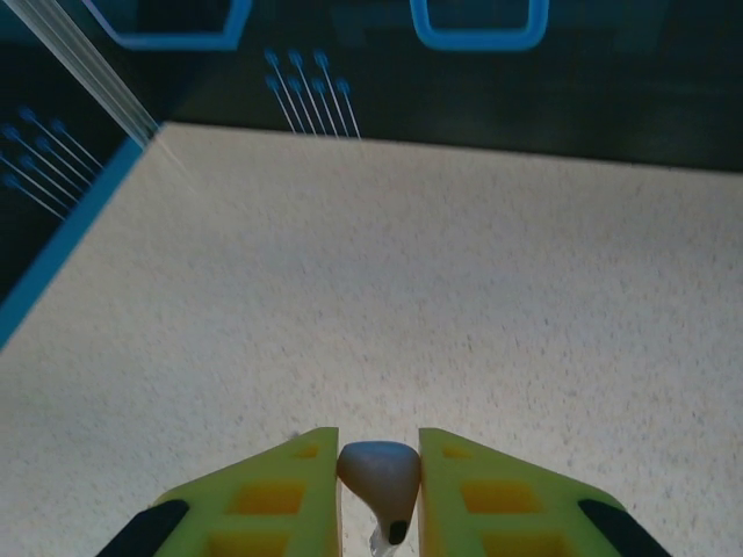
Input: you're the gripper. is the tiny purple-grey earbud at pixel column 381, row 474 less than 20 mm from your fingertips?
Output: yes
